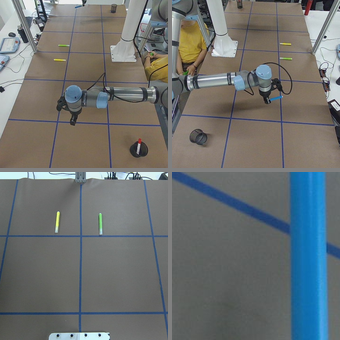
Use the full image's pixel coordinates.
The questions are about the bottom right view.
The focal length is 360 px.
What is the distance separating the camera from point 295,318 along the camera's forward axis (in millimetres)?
152

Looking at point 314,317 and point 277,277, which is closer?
point 314,317

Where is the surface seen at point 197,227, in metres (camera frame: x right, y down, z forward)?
(-0.058, -0.029, 0.359)

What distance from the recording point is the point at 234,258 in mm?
358

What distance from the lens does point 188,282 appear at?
35.9cm

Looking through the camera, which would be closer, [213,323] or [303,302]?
[303,302]

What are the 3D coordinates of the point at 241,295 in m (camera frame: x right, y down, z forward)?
(-0.014, 0.039, 0.358)

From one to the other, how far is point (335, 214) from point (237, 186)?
10.2 centimetres

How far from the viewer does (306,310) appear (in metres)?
0.149

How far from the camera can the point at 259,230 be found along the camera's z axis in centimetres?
35.7

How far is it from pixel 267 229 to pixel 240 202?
3.8cm

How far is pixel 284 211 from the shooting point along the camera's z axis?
356mm

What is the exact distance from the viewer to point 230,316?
358mm

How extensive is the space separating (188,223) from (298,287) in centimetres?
23.0

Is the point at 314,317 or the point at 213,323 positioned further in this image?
the point at 213,323

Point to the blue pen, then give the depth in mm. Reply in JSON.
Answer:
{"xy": [308, 251], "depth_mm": 148}

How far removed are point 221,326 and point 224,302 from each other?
23 mm

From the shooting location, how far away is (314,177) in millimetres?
147
